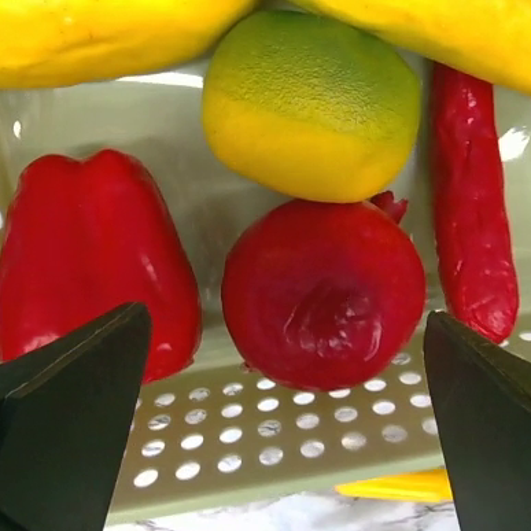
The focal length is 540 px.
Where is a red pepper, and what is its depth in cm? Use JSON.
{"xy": [92, 246], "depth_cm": 17.3}
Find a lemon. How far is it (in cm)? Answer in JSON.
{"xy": [312, 102], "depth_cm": 15.5}
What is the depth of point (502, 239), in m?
0.210
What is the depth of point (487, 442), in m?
0.097
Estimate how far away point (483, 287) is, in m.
0.207
